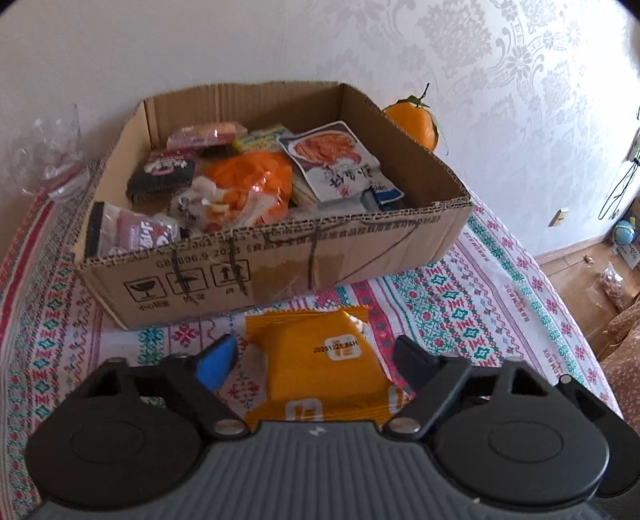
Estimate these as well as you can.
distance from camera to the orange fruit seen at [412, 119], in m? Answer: About 0.307 meters
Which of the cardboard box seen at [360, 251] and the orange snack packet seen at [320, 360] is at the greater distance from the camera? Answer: The cardboard box
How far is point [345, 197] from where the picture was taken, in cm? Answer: About 22.5 centimeters
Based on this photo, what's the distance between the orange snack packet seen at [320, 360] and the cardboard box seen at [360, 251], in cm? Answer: About 7.3 centimeters
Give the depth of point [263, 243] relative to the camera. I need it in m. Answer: About 0.141 meters
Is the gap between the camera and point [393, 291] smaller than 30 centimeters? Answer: Yes
